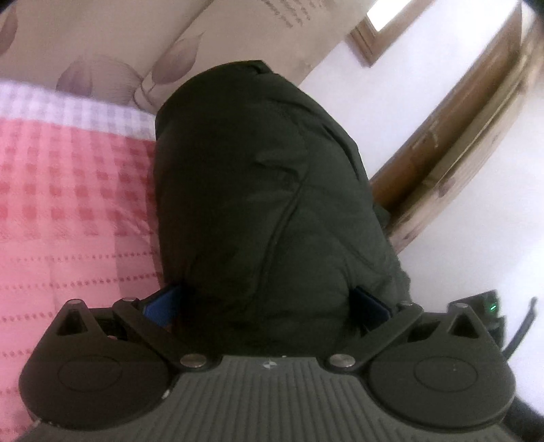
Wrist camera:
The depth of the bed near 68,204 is 15.7 centimeters.
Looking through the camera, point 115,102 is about 27.0 centimeters away.
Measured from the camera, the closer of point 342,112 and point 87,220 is point 87,220.
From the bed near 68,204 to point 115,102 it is 19.6 centimeters.
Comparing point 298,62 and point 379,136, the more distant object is point 379,136.
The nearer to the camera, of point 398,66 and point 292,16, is point 292,16.
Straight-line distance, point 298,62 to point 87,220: 38.0 centimeters.
